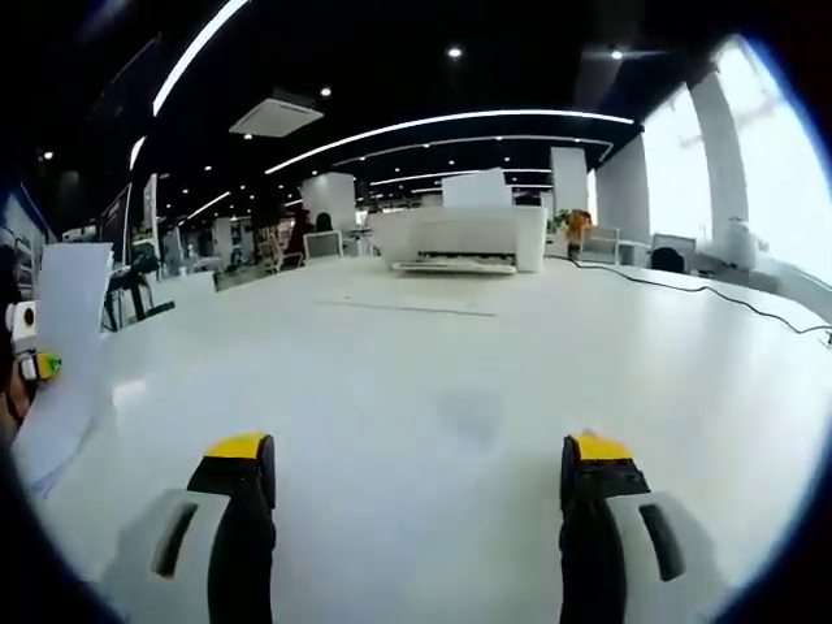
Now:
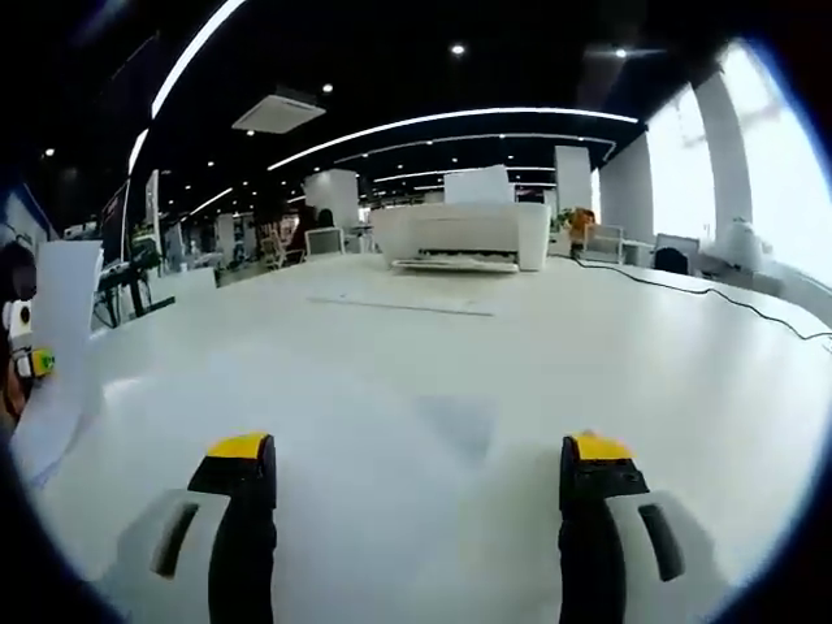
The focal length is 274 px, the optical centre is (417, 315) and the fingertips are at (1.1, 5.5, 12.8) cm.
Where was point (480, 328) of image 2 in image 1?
[480, 328]
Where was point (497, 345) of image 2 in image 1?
[499, 342]
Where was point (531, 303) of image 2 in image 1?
[530, 304]
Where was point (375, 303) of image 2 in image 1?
[377, 305]
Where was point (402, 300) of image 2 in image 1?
[404, 302]
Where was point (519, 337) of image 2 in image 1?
[520, 334]
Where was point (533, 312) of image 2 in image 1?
[532, 311]
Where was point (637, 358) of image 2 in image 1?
[633, 352]
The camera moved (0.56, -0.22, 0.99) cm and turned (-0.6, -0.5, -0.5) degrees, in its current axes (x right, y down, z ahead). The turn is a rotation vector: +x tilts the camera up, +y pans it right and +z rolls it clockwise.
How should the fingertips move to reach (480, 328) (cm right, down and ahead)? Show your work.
Same point in image 1: (480, 328)
Lens distortion: small
Corrected for the turn = (480, 328) rotated by (0.6, 0.5, 0.5) degrees = (482, 326)
Disparity in x = 482 − 480 = 2 px, too small to triangulate
Estimated depth ≈ 27.0 cm
Right of the camera ≈ 6.4 cm
Down from the camera ≈ 1.3 cm
From the fingertips = (right, down, depth) − fingertips = (6.4, 1.3, 27.0) − (1.1, 5.5, 12.8) = (5.3, -4.2, 14.2) cm
If I closed now, would that point be between the fingertips? no
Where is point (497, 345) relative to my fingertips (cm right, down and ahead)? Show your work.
Same point in image 1: (499, 342)
Lens distortion: small
Corrected for the turn = (499, 342) rotated by (0.6, 0.5, 0.5) degrees = (501, 340)
Disparity in y = 340 − 345 = -5 px, too small to triangulate
Estimated depth ≈ 23.0 cm
Right of the camera ≈ 7.0 cm
Down from the camera ≈ 2.6 cm
From the fingertips = (right, down, depth) − fingertips = (7.0, 2.6, 23.0) − (1.1, 5.5, 12.8) = (5.9, -2.9, 10.2) cm
If I closed now, would that point be between the fingertips? no
